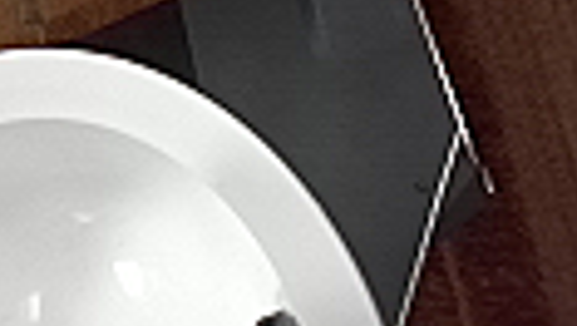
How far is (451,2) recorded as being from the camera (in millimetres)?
635

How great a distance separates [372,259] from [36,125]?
30.3 cm

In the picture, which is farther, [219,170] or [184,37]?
[184,37]

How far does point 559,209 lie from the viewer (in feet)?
2.021

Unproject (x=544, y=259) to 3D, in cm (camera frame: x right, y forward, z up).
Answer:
(32.7, 62.1, -12.3)

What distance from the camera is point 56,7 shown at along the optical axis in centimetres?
79.7

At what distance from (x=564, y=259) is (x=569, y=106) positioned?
0.196m

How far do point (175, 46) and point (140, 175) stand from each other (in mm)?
339

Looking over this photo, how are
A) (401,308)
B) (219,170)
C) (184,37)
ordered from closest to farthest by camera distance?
1. (219,170)
2. (401,308)
3. (184,37)

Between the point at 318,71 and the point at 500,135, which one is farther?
the point at 500,135

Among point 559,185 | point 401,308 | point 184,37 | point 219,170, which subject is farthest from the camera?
point 559,185

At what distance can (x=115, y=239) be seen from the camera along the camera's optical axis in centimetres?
15.3

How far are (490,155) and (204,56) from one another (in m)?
0.415

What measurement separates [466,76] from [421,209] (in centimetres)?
32.7

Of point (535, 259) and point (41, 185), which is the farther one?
point (535, 259)

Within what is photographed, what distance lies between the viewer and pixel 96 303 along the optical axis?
0.490ft

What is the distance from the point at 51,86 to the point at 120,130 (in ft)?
0.090

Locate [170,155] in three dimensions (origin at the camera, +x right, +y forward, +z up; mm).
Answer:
(-40, 146, 2)

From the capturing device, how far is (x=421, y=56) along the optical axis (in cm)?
39.1

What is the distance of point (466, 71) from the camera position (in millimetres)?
635

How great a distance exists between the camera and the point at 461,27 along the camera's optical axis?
0.634 metres

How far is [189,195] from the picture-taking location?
6.04 inches

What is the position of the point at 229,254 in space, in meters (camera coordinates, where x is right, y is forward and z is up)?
(-0.021, 0.156, -0.032)
